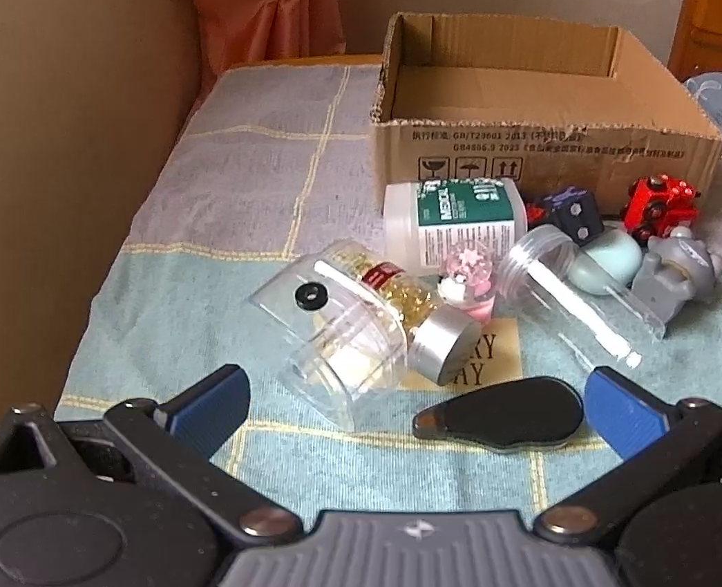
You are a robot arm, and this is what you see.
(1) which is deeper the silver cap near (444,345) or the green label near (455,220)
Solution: The green label
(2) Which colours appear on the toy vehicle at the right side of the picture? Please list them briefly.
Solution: Red and black.
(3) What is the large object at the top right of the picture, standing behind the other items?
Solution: It is an open cardboard box.
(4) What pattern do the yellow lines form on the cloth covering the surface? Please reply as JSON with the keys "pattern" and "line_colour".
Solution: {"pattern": "grid", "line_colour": "yellow"}
